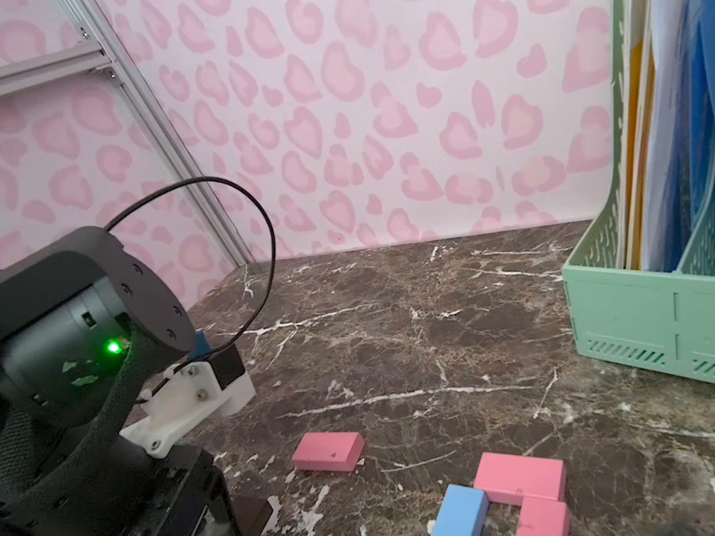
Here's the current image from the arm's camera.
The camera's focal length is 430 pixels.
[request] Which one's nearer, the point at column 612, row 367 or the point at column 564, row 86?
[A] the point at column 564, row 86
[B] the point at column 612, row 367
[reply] [B]
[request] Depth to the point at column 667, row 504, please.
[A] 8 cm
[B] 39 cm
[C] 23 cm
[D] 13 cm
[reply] [C]
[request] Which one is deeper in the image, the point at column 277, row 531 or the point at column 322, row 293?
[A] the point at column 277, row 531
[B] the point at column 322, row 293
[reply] [B]
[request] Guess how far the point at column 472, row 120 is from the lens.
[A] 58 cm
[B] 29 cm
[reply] [A]
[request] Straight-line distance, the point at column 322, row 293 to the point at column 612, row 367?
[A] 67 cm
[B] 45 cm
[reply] [B]
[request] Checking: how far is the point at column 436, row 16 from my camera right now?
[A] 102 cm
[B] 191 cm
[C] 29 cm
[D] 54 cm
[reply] [D]
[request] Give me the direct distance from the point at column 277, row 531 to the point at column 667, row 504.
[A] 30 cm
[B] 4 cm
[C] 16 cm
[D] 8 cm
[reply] [A]
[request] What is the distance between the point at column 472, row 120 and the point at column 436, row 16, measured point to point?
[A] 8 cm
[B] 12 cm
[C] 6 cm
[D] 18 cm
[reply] [B]
